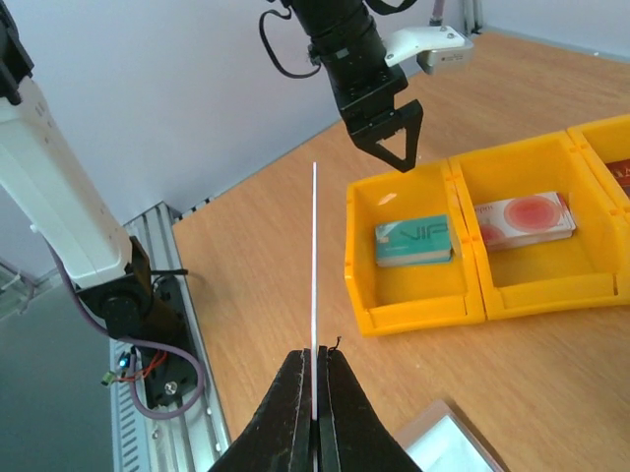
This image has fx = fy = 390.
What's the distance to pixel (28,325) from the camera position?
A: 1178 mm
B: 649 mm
B
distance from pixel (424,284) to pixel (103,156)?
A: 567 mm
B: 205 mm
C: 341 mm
A
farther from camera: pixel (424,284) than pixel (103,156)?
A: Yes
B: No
B
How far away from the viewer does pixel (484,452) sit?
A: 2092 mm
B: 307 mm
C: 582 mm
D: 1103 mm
B
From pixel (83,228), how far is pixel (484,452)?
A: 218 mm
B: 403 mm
B
